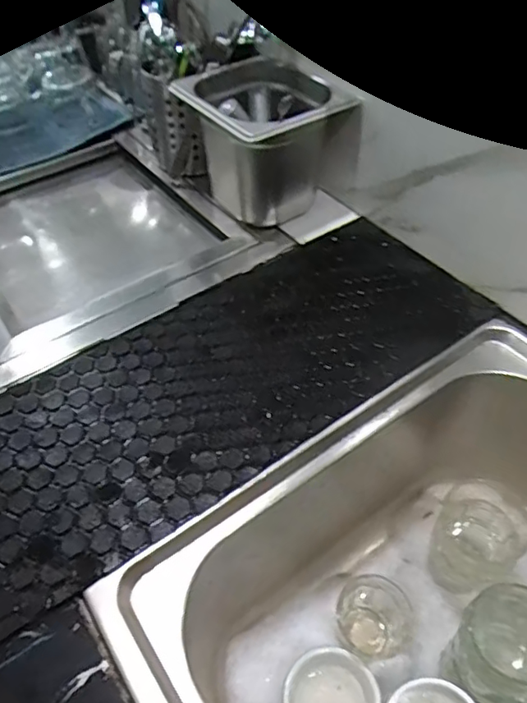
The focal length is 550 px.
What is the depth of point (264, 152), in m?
0.649
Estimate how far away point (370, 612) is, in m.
0.525
